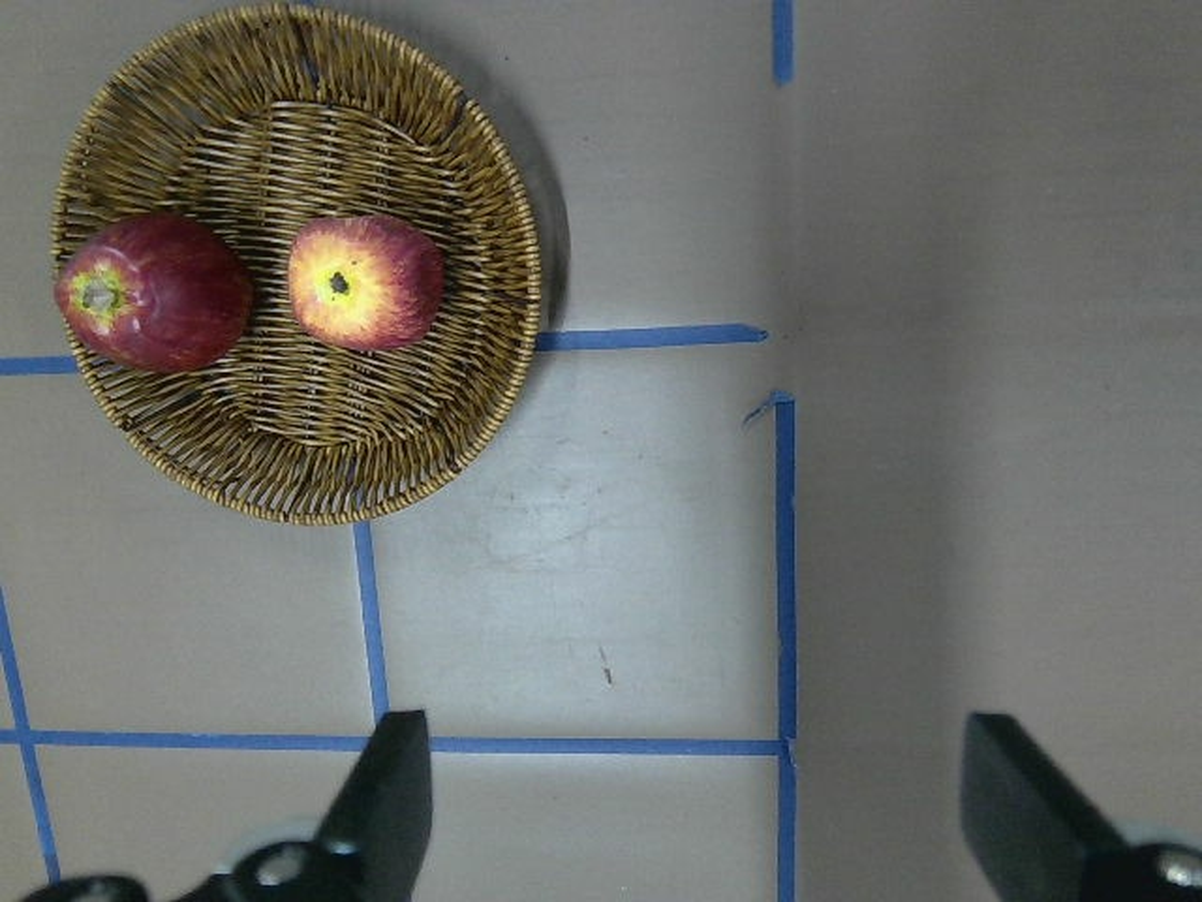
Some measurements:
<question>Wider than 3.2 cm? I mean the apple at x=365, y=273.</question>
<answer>Yes</answer>
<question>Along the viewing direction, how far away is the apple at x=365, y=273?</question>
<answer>Approx. 395 mm</answer>
